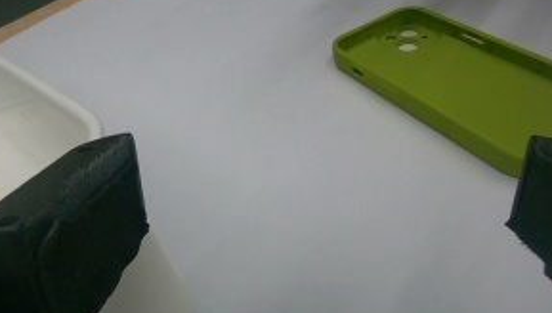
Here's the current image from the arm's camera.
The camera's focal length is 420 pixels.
<question>Estimate depth: pixel (159, 310). I need it in inches.</question>
<answer>about 5 in</answer>
<question>Estimate depth: pixel (302, 42). I need it in inches.</question>
<answer>about 12 in</answer>
<question>Estimate depth: pixel (344, 201). I need it in inches.</question>
<answer>about 8 in</answer>
<question>Estimate depth: pixel (312, 222). I need it in inches.</question>
<answer>about 8 in</answer>
<question>Estimate depth: pixel (27, 4). I need it in inches.</question>
<answer>about 65 in</answer>
<question>Estimate depth: pixel (159, 73). I need it in inches.</question>
<answer>about 12 in</answer>
